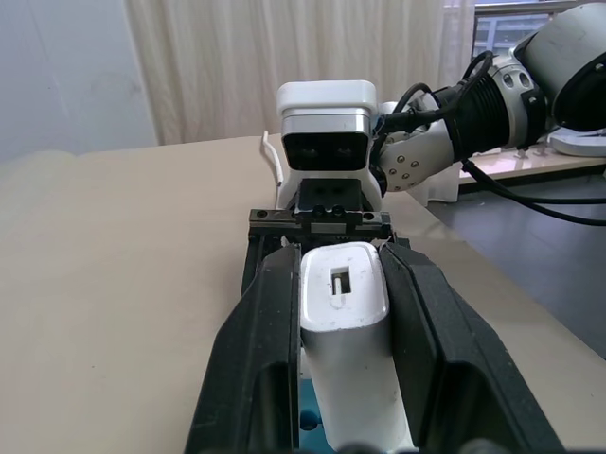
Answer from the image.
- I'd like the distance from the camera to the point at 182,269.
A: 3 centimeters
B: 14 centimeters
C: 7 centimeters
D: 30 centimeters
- D
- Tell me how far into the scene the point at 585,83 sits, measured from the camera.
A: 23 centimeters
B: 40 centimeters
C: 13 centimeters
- A
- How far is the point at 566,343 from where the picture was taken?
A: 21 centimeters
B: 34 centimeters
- A
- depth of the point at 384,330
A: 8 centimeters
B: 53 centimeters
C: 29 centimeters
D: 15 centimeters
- A
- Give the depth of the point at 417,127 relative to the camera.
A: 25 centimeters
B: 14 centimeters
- A
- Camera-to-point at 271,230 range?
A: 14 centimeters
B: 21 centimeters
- B
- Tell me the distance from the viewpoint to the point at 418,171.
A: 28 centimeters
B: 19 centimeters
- A
